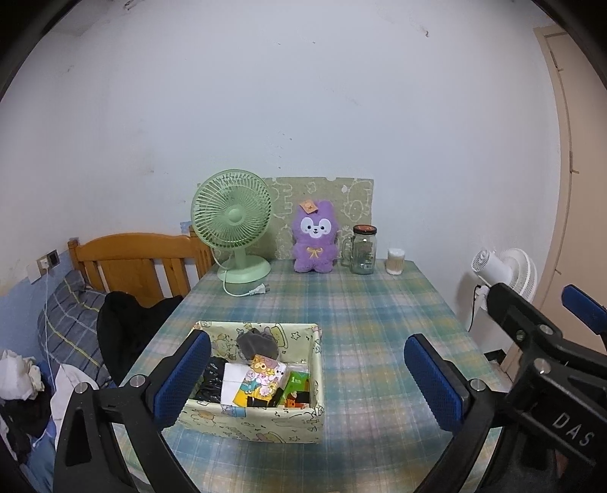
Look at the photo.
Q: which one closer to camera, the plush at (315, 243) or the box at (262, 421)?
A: That's the box.
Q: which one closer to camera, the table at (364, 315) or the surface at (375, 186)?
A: That's the table at (364, 315).
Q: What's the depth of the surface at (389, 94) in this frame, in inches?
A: Approximately 22.7 inches.
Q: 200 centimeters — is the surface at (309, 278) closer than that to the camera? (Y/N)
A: Y
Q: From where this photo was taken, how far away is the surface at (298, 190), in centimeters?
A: The camera is 73.0 centimeters from the surface at (298, 190).
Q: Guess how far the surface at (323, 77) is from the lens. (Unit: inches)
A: About 22.3 inches from the camera.
